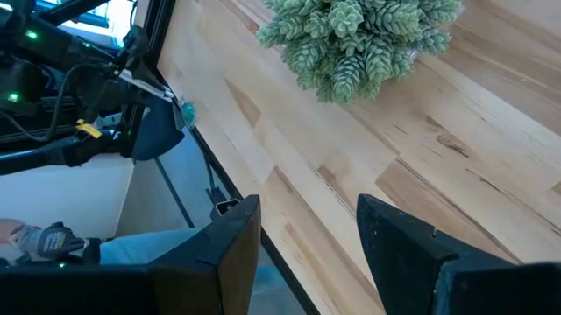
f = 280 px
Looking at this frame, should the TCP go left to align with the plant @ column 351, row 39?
no

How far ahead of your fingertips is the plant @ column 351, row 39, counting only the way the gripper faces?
~11.1 cm

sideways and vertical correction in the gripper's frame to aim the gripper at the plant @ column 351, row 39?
right 3.4 cm, then up 6.3 cm

